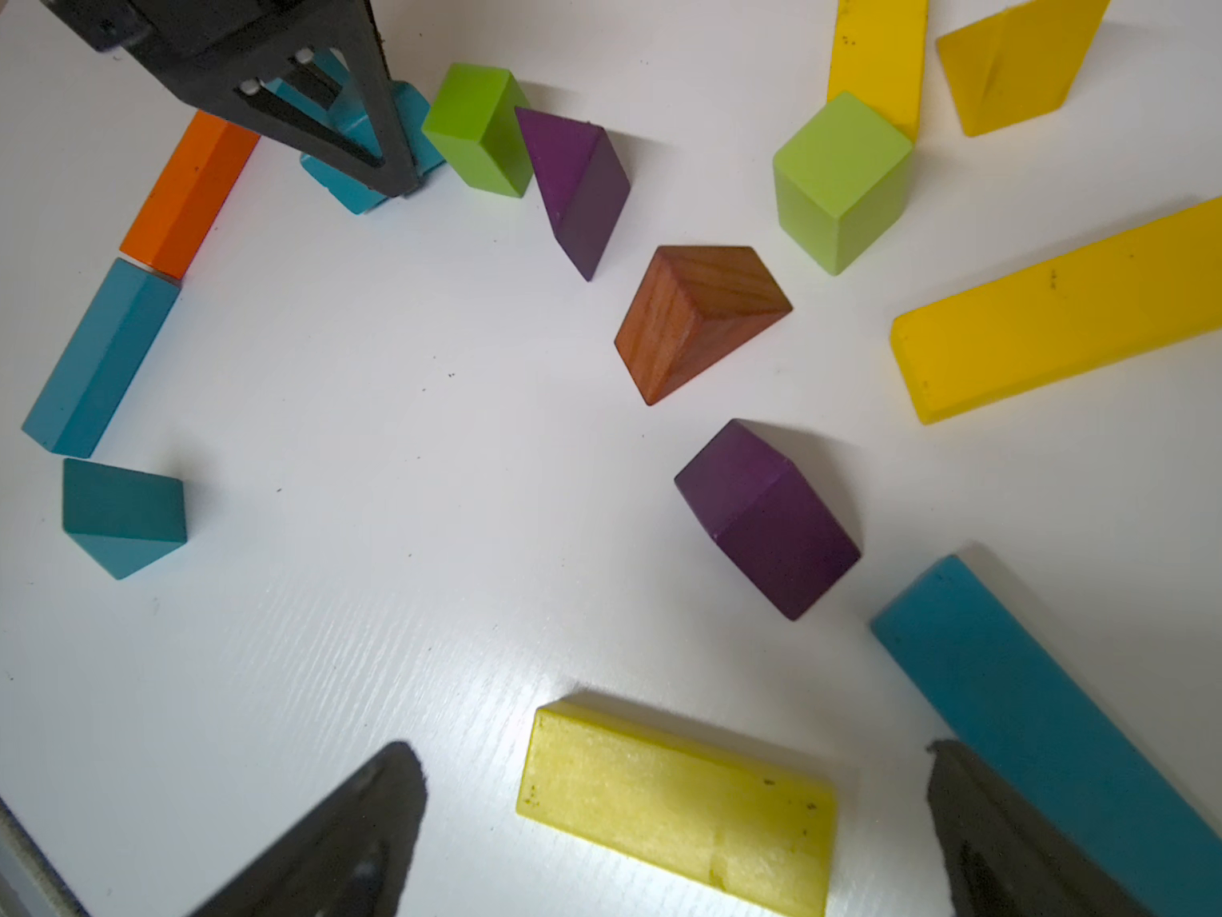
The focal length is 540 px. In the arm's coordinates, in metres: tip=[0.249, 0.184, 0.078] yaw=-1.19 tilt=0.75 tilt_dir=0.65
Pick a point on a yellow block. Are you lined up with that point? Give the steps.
Yellow block: at (679, 811)
Where the gripper would land, going straight down: (727, 712)
Error right in the picture ≈ -0.012 m
Error up in the picture ≈ -0.023 m
Picture right, in the arm's axes = (cos(yaw), sin(yaw)) = (cos(-1.19), sin(-1.19)) = (0.372, -0.928)
Picture up, in the arm's axes = (-sin(yaw), cos(yaw)) = (0.928, 0.372)
Move = error right × picture right + error up × picture up = -0.012 × (0.372, -0.928) + (-0.023) × (0.928, 0.372) = (-0.026, 0.003) m
Target = tip + move = (0.249, 0.184) + (-0.026, 0.003) = (0.223, 0.187) m
Length of the move = √((-0.026)² + 0.003²) = 0.026 m
Lined up (within 0.02 m)? 0.026 ≥ 0.02, so no
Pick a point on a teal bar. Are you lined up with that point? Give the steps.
Teal bar: at (1063, 746)
Where the gripper would land, going straight down: (727, 712)
Error right in the picture ≈ 0.084 m
Error up in the picture ≈ -0.002 m
Picture right, in the arm's axes = (cos(yaw), sin(yaw)) = (cos(-1.19), sin(-1.19)) = (0.372, -0.928)
Picture up, in the arm's axes = (-sin(yaw), cos(yaw)) = (0.928, 0.372)
Move = error right × picture right + error up × picture up = 0.084 × (0.372, -0.928) + (-0.002) × (0.928, 0.372) = (0.029, -0.079) m
Target = tip + move = (0.249, 0.184) + (0.029, -0.079) = (0.278, 0.105) m
Length of the move = √(0.029² + (-0.079)²) = 0.084 m
Lined up (within 0.02 m)? 0.084 ≥ 0.02, so no
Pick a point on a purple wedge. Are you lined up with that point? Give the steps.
Purple wedge: at (767, 516)
Where the gripper would land, going straight down: (727, 712)
Error right in the picture ≈ 0.016 m
Error up in the picture ≈ 0.051 m
Picture right, in the arm's axes = (cos(yaw), sin(yaw)) = (cos(-1.19), sin(-1.19)) = (0.372, -0.928)
Picture up, in the arm's axes = (-sin(yaw), cos(yaw)) = (0.928, 0.372)
Move = error right × picture right + error up × picture up = 0.016 × (0.372, -0.928) + 0.051 × (0.928, 0.372) = (0.053, 0.004) m
Target = tip + move = (0.249, 0.184) + (0.053, 0.004) = (0.302, 0.188) m
Length of the move = √(0.053² + 0.004²) = 0.053 m
Lined up (within 0.02 m)? 0.053 ≥ 0.02, so no
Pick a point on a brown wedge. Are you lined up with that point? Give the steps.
Brown wedge: at (694, 320)
Where the gripper would land, going straight down: (727, 712)
Error right in the picture ≈ -0.003 m
Error up in the picture ≈ 0.107 m
Picture right, in the arm's axes = (cos(yaw), sin(yaw)) = (cos(-1.19), sin(-1.19)) = (0.372, -0.928)
Picture up, in the arm's axes = (-sin(yaw), cos(yaw)) = (0.928, 0.372)
Move = error right × picture right + error up × picture up = -0.003 × (0.372, -0.928) + 0.107 × (0.928, 0.372) = (0.098, 0.043) m
Target = tip + move = (0.249, 0.184) + (0.098, 0.043) = (0.347, 0.227) m
Length of the move = √(0.098² + 0.043²) = 0.107 m
Lined up (within 0.02 m)? 0.107 ≥ 0.02, so no
